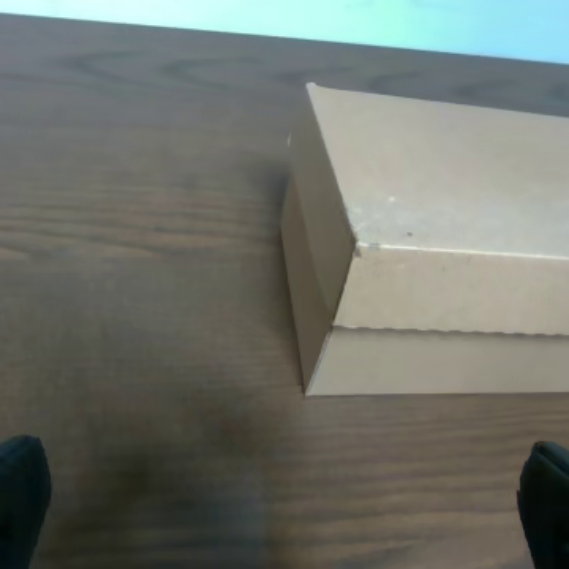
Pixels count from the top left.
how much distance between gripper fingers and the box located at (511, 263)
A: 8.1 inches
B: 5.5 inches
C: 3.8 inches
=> B
